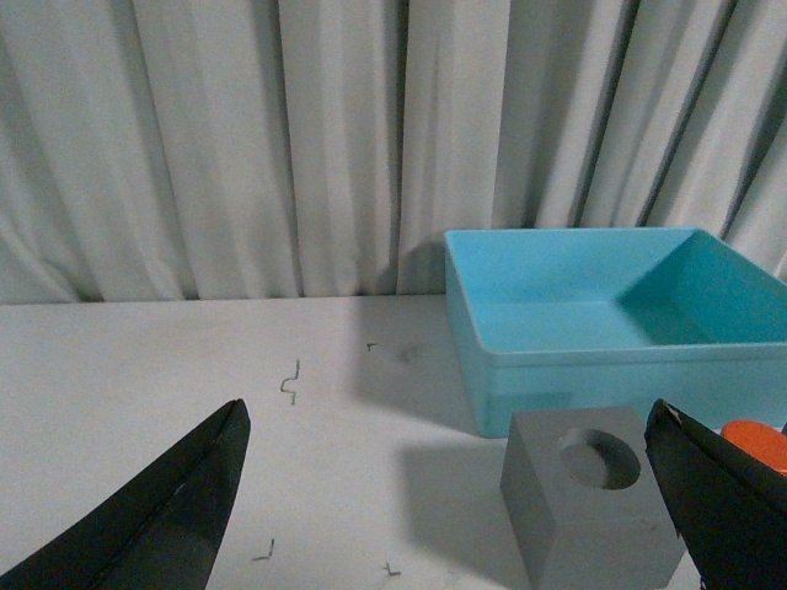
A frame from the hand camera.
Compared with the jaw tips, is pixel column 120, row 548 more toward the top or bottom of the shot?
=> bottom
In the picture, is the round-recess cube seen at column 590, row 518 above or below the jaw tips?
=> below
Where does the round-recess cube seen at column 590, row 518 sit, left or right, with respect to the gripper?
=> right
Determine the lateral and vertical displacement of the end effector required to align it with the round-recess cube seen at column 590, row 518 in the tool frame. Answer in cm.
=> right: 10 centimetres and down: 17 centimetres
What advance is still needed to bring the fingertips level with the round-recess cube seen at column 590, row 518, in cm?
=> roughly 10 centimetres
